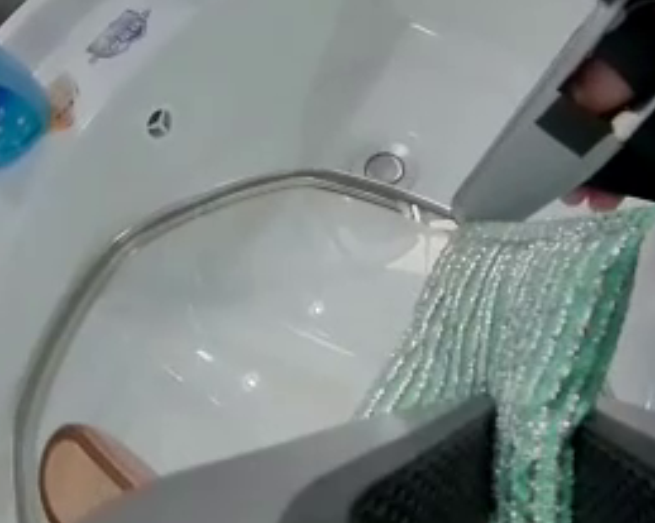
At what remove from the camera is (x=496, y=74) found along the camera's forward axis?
12.51 inches

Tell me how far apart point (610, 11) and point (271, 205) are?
282mm

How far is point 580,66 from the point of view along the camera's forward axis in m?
0.08

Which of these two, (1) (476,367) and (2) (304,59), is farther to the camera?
(2) (304,59)

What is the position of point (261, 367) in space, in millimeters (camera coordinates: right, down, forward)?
(-46, 70, 276)

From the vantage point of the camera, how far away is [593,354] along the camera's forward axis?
7.7cm

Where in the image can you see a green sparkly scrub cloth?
(529, 327)

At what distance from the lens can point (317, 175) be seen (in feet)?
0.67

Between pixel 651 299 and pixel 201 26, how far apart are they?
28.7 centimetres

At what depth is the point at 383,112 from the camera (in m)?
0.35

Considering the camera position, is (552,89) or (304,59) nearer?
(552,89)

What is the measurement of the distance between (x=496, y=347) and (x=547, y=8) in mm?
319

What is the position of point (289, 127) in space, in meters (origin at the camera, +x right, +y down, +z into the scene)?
(-0.035, -0.107, 0.320)

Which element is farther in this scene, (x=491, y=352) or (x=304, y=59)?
(x=304, y=59)

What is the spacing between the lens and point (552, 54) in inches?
10.94

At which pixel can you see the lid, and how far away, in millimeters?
[211, 327], 287 millimeters

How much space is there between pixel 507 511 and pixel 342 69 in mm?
347

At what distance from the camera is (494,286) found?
0.11 meters

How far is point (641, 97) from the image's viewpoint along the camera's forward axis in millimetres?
77
